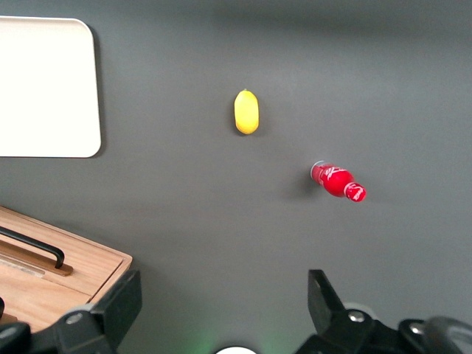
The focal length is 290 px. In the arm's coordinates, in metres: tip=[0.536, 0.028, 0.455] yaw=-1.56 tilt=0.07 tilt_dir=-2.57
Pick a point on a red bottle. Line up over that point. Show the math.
Red bottle: pixel (336, 180)
Going straight down, the gripper lands at: (227, 163)
Gap right in the picture ~ 0.185 m
Gap up in the picture ~ -0.017 m
Picture right, in the arm's axes = (cos(yaw), sin(yaw)) = (cos(-1.56), sin(-1.56)) = (0.011, -1.000)
Picture up, in the arm's axes = (-sin(yaw), cos(yaw)) = (1.000, 0.011)
Move = gap right * picture right + gap up * picture up = 0.185 * (0.011, -1.000) + (-0.017) * (1.000, 0.011) = (-0.015, -0.185) m
Goal = tip + move = (0.536, 0.028) + (-0.015, -0.185) = (0.521, -0.157) m
Distance to move = sqrt((-0.015)**2 + (-0.185)**2) = 0.186 m
Lined up before the move (within 0.02 m)? 0.186 >= 0.02, so no
